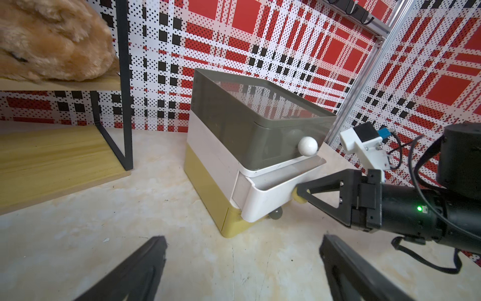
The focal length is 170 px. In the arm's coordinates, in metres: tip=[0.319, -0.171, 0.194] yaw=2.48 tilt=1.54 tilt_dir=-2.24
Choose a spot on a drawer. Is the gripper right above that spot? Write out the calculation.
Drawer: at (234, 146)
Spot straight below the gripper: below the image
Gap right in the image ≈ -0.005 m
Gap up in the image ≈ 0.148 m
Image right, in the arm's axes = (cos(yaw), sin(yaw)) = (cos(2.48), sin(2.48)) = (-0.789, 0.614)
Image up, in the arm's axes = (-sin(yaw), cos(yaw)) = (-0.614, -0.789)
Move = gap right × image right + gap up × image up = -0.005 × (-0.789, 0.614) + 0.148 × (-0.614, -0.789) = (-0.087, -0.120) m
Goal = tip + move = (0.319, -0.171) + (-0.087, -0.120) = (0.232, -0.291) m
Length of the move = √((-0.087)² + (-0.120)²) = 0.148 m
Lined up (within 0.02 m)? 0.148 ≥ 0.02, so no
